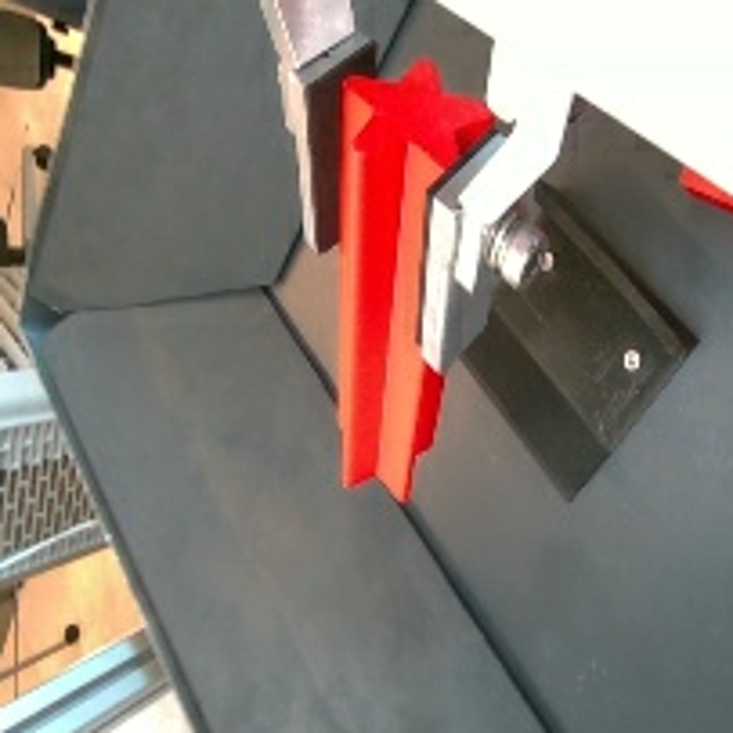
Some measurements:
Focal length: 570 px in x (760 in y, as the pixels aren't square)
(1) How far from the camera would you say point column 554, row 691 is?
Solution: 41.8 cm.
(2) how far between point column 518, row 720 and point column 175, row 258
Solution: 42.1 cm.
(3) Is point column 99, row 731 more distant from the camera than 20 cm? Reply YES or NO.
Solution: YES.
